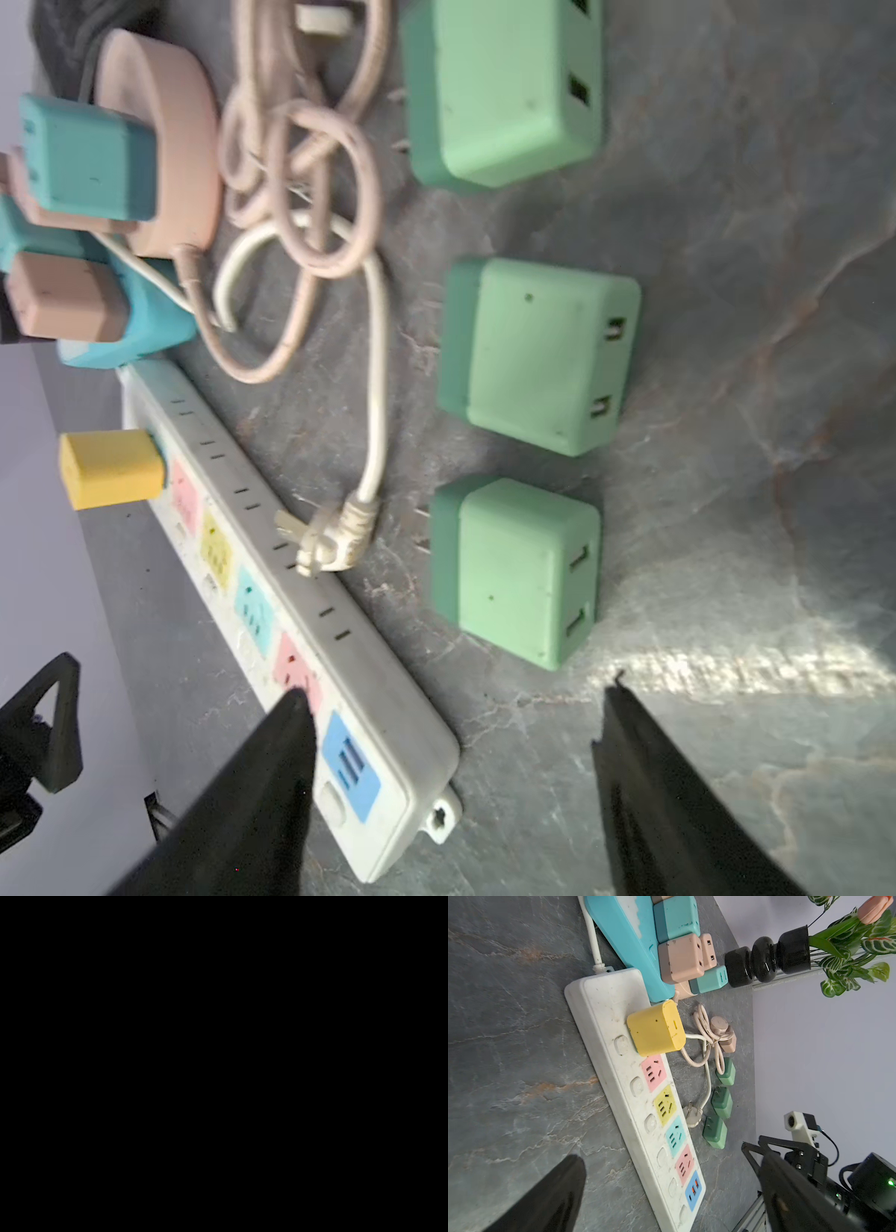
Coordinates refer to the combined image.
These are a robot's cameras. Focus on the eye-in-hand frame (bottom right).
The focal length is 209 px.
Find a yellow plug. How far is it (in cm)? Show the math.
Location: (654, 1030)
Edges: (633, 1040), (681, 1022)
Size in pixels = √((681 - 633)² + (1040 - 1022)²) = 51 px
Physical size ≈ 4.8 cm
Distance from the camera = focal length × physical size / size in pixels = 209 × 4.8 / 51 = 19.7 cm
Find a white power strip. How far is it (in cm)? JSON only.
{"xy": [603, 1002], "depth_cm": 18.0}
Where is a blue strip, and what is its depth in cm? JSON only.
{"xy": [625, 924], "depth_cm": 19.2}
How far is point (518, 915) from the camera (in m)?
0.159
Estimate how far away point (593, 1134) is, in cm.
19.4
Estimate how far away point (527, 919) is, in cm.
16.3
